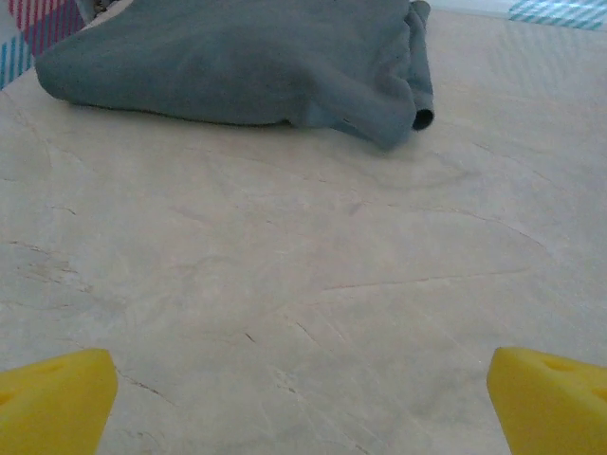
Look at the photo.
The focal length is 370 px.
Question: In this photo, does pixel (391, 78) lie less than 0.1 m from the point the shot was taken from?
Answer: no

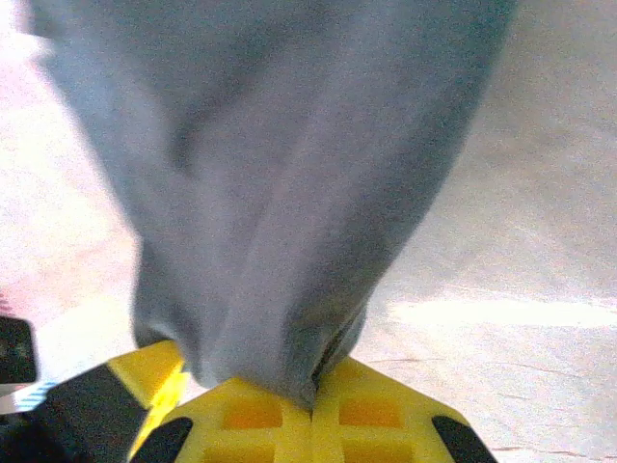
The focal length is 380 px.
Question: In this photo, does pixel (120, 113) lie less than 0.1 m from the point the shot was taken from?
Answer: no

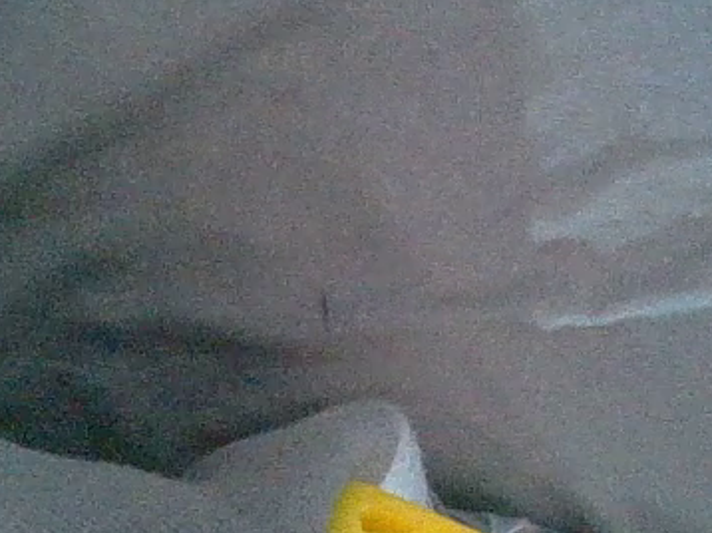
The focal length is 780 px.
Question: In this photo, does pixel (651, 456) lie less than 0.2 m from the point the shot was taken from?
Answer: no

